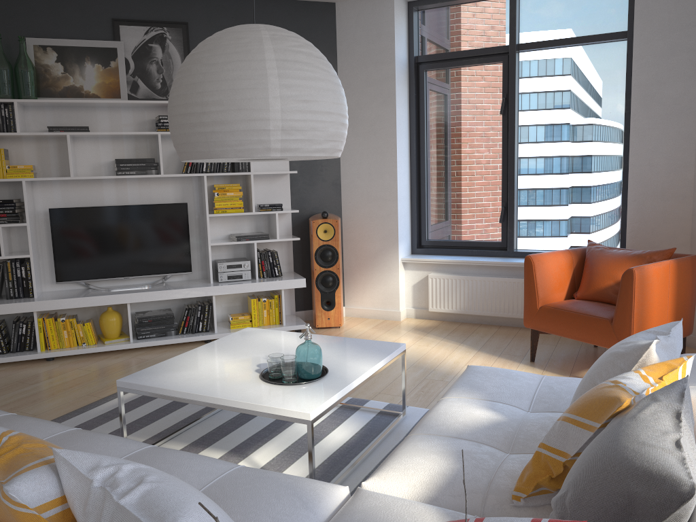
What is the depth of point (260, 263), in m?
5.48
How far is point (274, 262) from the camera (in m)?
5.51
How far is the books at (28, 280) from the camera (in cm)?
493.8
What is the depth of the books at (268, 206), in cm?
547.0
